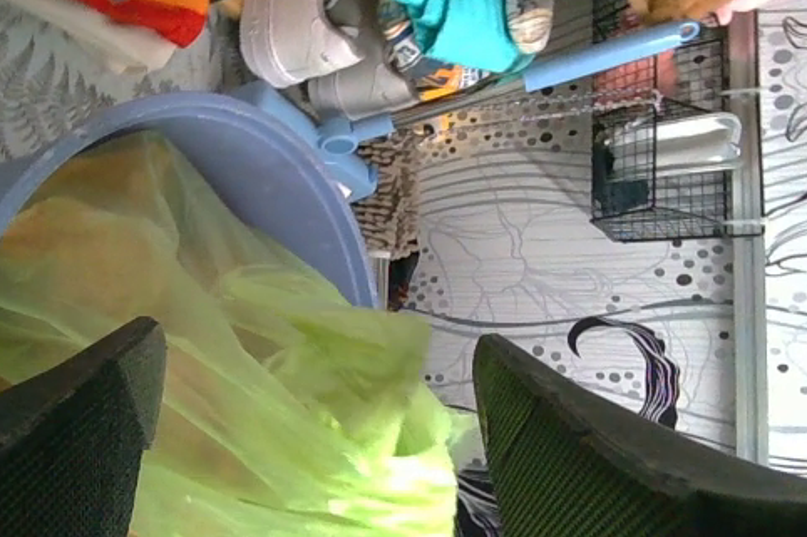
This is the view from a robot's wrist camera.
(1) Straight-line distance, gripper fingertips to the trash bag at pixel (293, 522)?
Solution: The gap from the gripper tips to the trash bag is around 5 centimetres.
